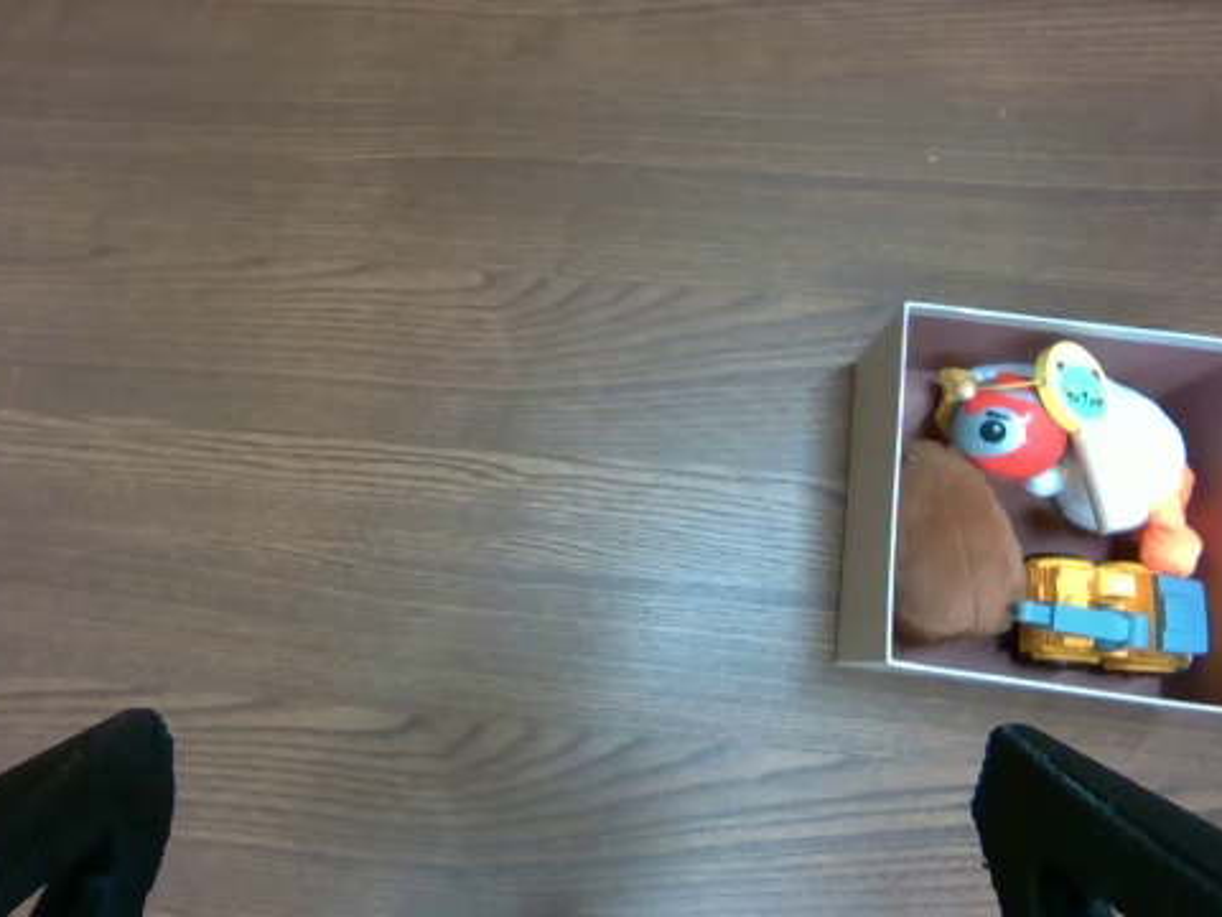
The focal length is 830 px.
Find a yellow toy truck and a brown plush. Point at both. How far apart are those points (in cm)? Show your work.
Yellow toy truck: at (1113, 615), depth: about 40.5 cm
Brown plush: at (961, 561), depth: about 41.4 cm
Offset across the image: about 7.6 cm
Depth offset = 41.4 - 40.5 = 0.9 cm
Total distance = sqrt(offset across the image^2 + depth offset^2) = sqrt(7.6^2 + 0.9^2) = 7.7 cm
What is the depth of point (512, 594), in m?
0.499
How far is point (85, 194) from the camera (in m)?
0.572
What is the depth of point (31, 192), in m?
0.573
